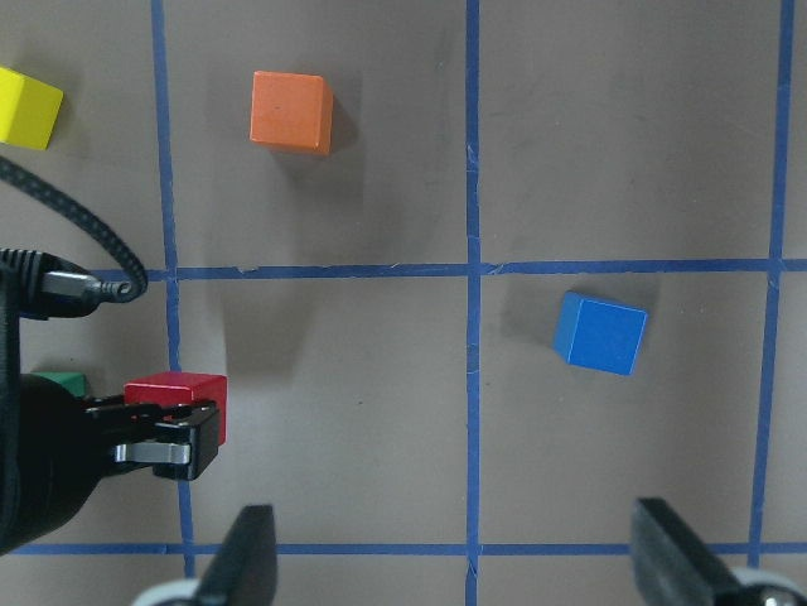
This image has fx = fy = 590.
If the blue block seen at x=598, y=335 rolls and bumps the red block seen at x=167, y=388, does the red block seen at x=167, y=388 get pushed right or left as the camera sees it?
A) right
B) left
Answer:
B
Scanning the image like a line of English text, which would you come to first, the blue block seen at x=598, y=335 or the red block seen at x=167, y=388?
A) the red block
B) the blue block
Answer:
A
To keep the green block seen at x=73, y=379 in view, which half of the photo should you cover, the right or left?
A) right
B) left
Answer:
A
Swinging the camera right or left: which one points it more away from the green block seen at x=73, y=379?
A) right
B) left
Answer:
A
